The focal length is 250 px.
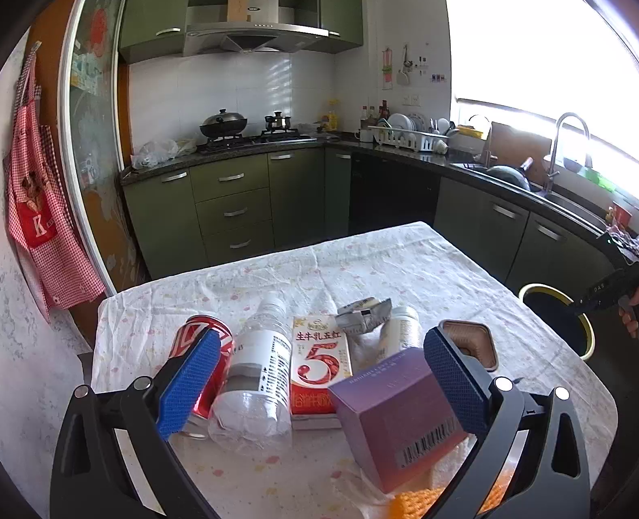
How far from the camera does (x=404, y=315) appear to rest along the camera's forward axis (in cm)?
24.5

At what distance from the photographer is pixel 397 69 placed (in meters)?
1.364

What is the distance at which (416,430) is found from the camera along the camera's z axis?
0.117 meters

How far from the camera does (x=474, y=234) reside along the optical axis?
842 mm

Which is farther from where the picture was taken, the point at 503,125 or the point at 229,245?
the point at 229,245

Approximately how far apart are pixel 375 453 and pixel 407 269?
1.059 feet

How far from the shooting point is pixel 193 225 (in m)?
1.323

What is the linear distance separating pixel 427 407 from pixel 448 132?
1563 millimetres

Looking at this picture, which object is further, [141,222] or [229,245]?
[229,245]

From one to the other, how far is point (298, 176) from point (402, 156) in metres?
0.723

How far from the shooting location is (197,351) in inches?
3.42

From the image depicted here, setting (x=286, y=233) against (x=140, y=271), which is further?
(x=286, y=233)

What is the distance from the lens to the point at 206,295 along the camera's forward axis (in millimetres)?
316

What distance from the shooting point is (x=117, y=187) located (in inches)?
37.78

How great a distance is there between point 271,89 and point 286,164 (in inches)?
31.27

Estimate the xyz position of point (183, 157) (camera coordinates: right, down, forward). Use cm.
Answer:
(-85.3, -64.5, 130.3)

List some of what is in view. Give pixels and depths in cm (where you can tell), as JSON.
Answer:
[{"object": "red-and-white flat carton", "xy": [319, 362], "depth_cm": 20.8}, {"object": "black handle", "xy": [604, 291]}, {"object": "red checked apron", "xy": [39, 222]}]

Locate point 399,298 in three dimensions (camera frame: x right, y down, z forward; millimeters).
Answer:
(112, 55, 332)
